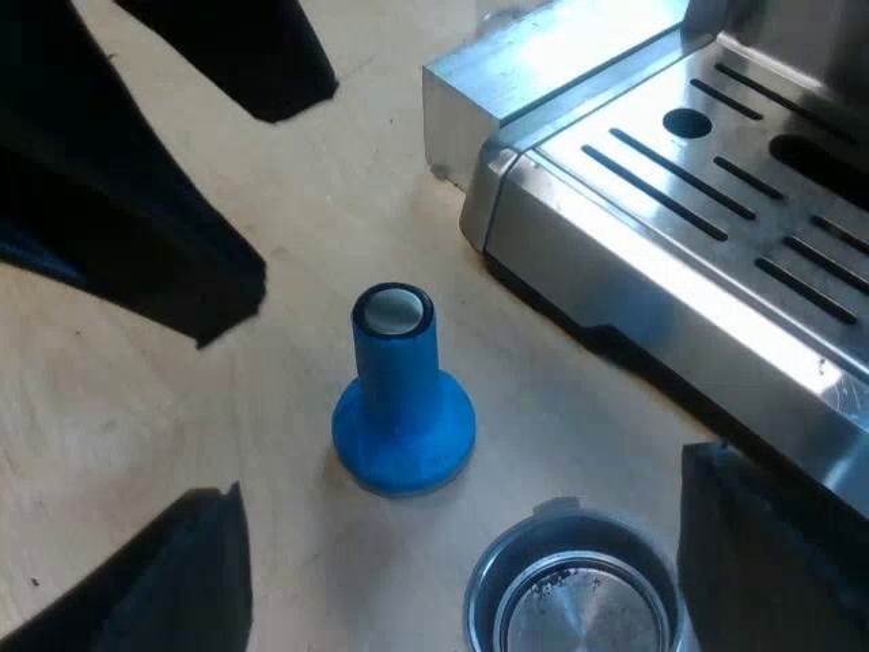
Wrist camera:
### The drip tray at pixel column 689, row 216 is the destination. Which way should the blue tamper at pixel column 402, row 420 be pushed: left or right?
A. left
B. right
B.

### Is the blue tamper at pixel column 402, row 420 narrow enough for the jaws at an opening of 3 cm?
A. Yes
B. No
B.

### Down or up in the picture: which way must the drip tray at pixel column 689, row 216 go to end up at the blue tamper at pixel column 402, row 420?
A. up
B. down
B.

